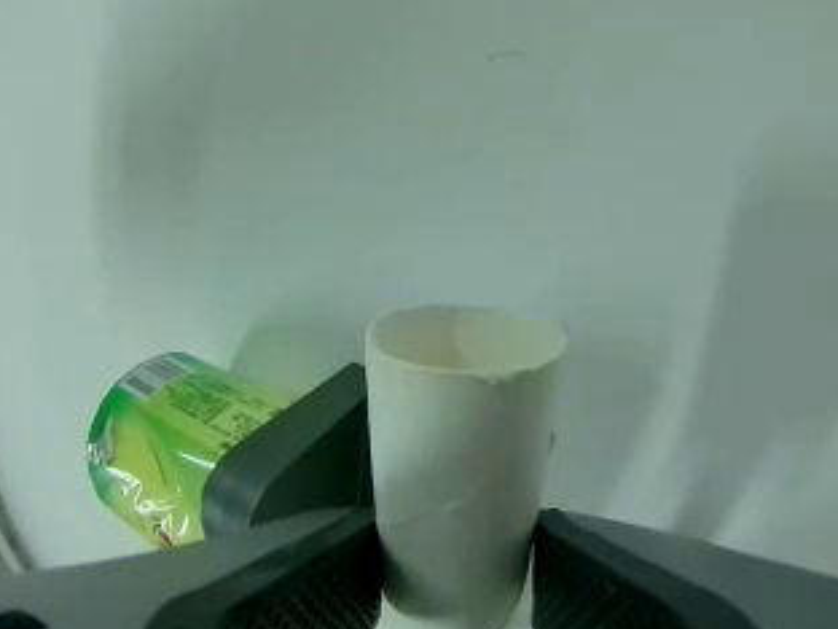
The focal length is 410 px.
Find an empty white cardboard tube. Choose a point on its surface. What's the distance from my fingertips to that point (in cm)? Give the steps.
Where the fingertips would meet: at (427, 504), depth ~ 10.7 cm
Empty white cardboard tube: at (457, 477), depth ~ 7.1 cm
Ahead = object depth - fingertip depth = 7.1 - 10.7 = -3.6 cm
Right of the fingertips ~ 0.8 cm
Down from the fingertips ~ -2.3 cm
Total distance = sqrt(ahead**2 + right**2 + down**2) = sqrt((-3.6)**2 + 0.8**2 + (-2.3)**2) = 4.3 cm
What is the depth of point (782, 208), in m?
0.111
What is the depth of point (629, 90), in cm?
11.7
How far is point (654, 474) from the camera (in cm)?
15.2
